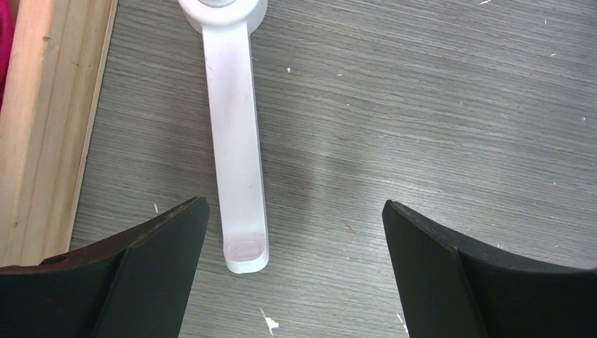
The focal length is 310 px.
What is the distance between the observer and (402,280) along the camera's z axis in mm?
122

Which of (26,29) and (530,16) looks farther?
(530,16)

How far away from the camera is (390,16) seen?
0.217 m

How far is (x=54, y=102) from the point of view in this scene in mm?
173

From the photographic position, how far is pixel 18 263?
0.172m

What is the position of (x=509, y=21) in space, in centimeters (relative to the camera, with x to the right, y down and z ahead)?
(15.4, -10.9, 22.0)

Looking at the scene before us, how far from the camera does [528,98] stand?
0.224 meters

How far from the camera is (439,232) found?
10.0cm

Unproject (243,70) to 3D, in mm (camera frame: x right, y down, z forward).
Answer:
(-35, -65, 195)

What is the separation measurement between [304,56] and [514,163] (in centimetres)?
17.6

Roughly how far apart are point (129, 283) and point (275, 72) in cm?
17.0

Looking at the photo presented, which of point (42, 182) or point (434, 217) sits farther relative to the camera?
point (434, 217)

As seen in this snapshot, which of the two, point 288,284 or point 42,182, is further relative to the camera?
point 288,284

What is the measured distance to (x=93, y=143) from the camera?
0.213 m

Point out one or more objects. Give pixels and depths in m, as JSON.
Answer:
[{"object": "rack", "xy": [236, 155], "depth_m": 0.198}]

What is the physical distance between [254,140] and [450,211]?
154 mm

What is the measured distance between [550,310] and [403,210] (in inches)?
2.81

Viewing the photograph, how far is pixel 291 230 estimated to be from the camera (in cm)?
22.4
